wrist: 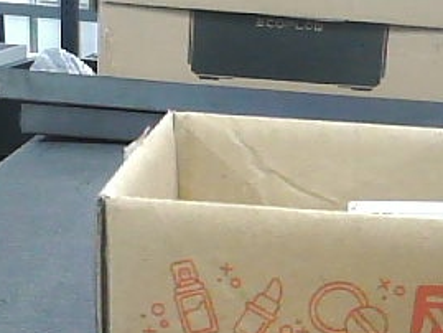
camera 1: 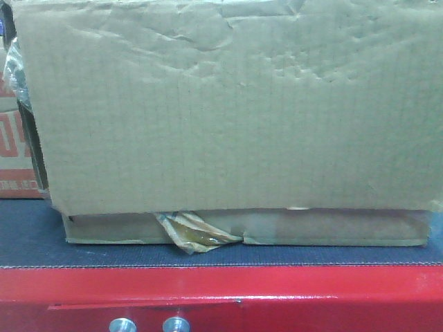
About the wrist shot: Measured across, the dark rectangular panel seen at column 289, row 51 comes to 3 inches.
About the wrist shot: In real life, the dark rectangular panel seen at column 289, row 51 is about 9 inches long.
